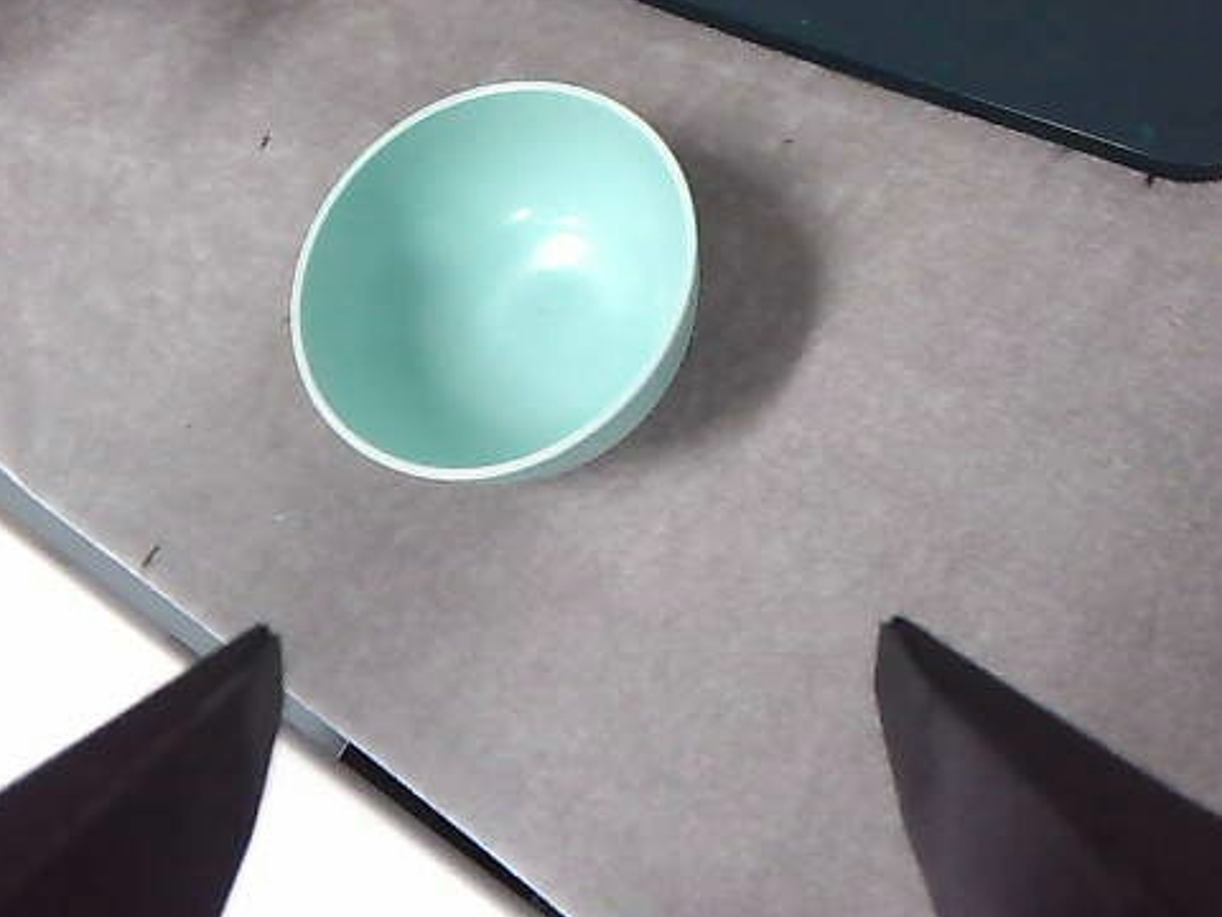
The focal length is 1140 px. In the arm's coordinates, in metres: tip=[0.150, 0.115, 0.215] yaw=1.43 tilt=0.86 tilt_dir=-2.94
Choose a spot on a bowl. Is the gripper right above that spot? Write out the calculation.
Bowl: at (497, 278)
Spot straight below the gripper: (853, 801)
Offset right in the image ≈ -0.094 m
Offset up in the image ≈ 0.157 m
Image right, in the arm's axes = (cos(yaw), sin(yaw)) = (cos(1.43), sin(1.43)) = (0.140, 0.990)
Image up, in the arm's axes = (-sin(yaw), cos(yaw)) = (-0.990, 0.140)
Move = offset right × image right + offset up × image up = -0.094 × (0.140, 0.990) + 0.157 × (-0.990, 0.140) = (-0.169, -0.071) m
Goal = tip + move = (0.150, 0.115) + (-0.169, -0.071) = (-0.019, 0.044) m
Length of the move = √((-0.169)² + (-0.071)²) = 0.183 m
Lined up (within 0.02 m)? 0.183 ≥ 0.02, so no
